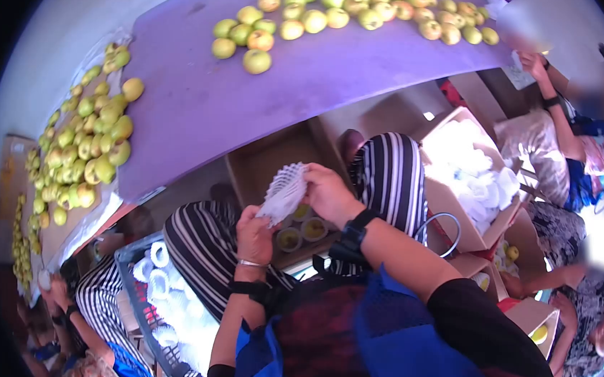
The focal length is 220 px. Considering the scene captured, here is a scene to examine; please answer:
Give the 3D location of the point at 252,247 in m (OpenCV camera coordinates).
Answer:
(-0.082, 0.096, 0.347)

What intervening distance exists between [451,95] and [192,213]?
3.585ft

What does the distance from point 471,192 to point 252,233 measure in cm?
66.8

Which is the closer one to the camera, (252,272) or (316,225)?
(252,272)

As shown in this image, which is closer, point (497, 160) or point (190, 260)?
point (190, 260)

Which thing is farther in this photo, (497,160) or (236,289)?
(497,160)

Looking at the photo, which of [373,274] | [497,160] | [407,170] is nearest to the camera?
[373,274]

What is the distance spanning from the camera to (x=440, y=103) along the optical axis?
2.772 feet

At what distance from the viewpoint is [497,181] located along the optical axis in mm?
527

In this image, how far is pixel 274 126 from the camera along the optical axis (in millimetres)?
386

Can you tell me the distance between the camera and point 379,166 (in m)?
0.360

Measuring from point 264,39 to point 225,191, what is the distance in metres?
0.512

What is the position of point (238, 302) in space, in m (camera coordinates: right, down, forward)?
(-0.106, 0.183, 0.314)

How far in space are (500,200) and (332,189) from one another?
2.081 ft

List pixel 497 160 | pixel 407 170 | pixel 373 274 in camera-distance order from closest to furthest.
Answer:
1. pixel 373 274
2. pixel 407 170
3. pixel 497 160

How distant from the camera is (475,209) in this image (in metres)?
0.559

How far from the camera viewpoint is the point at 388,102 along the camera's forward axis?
873 millimetres

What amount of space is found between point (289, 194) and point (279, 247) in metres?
0.395

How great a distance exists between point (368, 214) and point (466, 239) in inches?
17.67

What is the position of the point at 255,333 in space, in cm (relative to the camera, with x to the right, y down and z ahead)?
(-6.6, 19.3, 24.6)

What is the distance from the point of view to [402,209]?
33.8 cm

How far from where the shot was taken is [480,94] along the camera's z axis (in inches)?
24.21

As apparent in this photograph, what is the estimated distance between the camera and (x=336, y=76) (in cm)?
40.1
